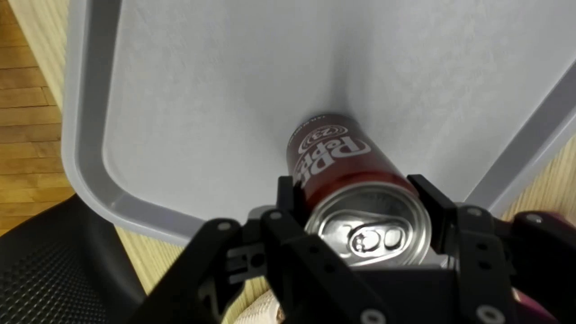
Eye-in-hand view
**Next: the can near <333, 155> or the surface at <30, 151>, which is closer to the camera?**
Of the can near <333, 155> and the surface at <30, 151>, the shallower in depth is the can near <333, 155>.

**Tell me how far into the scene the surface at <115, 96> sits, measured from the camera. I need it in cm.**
Measured from the camera, the surface at <115, 96> is 22.2 centimetres away.

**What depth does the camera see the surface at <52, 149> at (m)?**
Seen from the camera, the surface at <52, 149> lies at a depth of 1.090 metres.

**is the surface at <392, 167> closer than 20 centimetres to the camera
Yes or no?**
yes

